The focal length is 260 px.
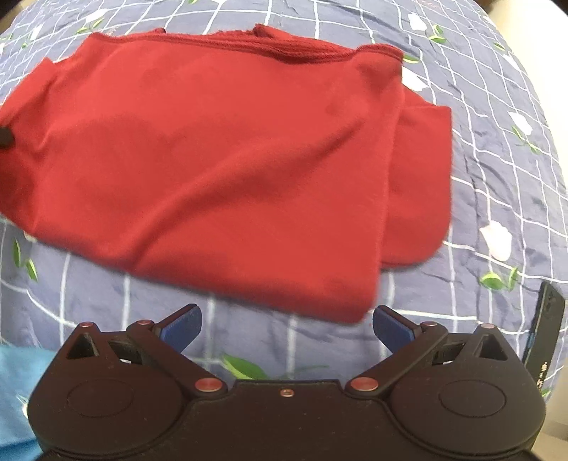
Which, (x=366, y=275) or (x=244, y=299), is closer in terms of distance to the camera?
(x=366, y=275)

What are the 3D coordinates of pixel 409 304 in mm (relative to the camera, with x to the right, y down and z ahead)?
(83, 41, 162)

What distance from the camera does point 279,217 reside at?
14.4 cm

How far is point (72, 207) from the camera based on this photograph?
0.146 m

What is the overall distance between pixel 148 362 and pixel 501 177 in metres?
0.301

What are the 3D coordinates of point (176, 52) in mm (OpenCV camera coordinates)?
(-100, -175, 179)

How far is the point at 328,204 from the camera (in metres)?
0.138

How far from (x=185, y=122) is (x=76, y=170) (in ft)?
0.322

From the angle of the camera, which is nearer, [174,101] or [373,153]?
[373,153]

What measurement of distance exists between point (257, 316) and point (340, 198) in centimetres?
8.4

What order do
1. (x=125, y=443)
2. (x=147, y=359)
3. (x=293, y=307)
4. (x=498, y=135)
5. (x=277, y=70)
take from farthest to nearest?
(x=498, y=135), (x=277, y=70), (x=293, y=307), (x=147, y=359), (x=125, y=443)

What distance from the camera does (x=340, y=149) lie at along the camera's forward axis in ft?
0.466

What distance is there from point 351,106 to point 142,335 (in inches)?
6.59

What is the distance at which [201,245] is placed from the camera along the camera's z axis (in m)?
0.145

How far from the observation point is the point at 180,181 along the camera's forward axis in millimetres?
153

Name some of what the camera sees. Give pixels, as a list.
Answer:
- light blue cloth (17, 390)

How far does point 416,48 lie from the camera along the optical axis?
0.218 meters

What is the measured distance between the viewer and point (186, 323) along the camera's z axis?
0.106 meters
